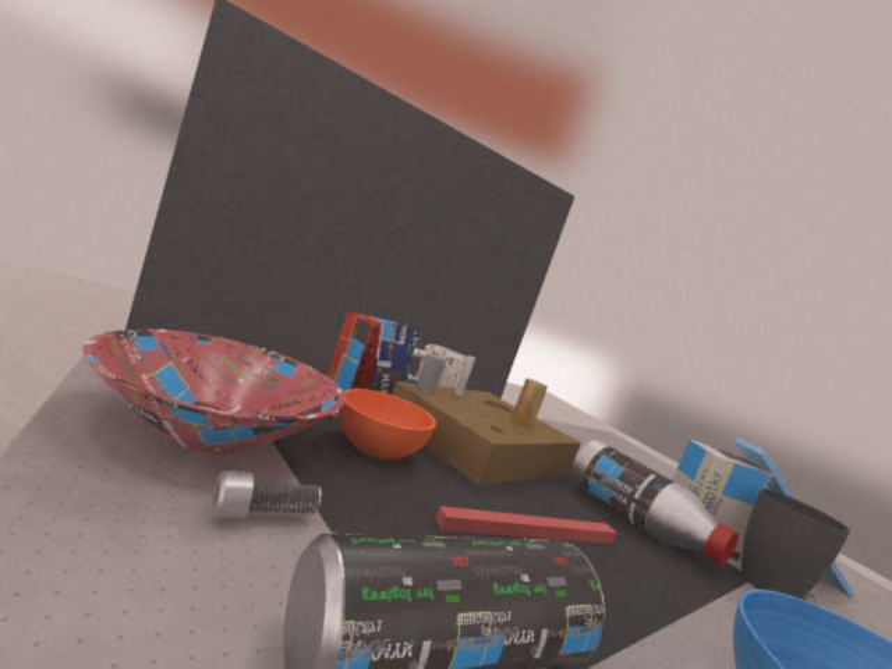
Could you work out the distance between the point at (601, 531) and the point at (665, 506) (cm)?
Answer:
7
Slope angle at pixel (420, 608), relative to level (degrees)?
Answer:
49
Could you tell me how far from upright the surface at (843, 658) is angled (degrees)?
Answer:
21
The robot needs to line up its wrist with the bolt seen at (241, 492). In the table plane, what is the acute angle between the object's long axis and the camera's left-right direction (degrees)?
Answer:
30
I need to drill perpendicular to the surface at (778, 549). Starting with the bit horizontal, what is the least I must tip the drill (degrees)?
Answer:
7
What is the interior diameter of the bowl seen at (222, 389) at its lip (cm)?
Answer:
16
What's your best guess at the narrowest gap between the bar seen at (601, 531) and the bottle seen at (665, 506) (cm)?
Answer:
5
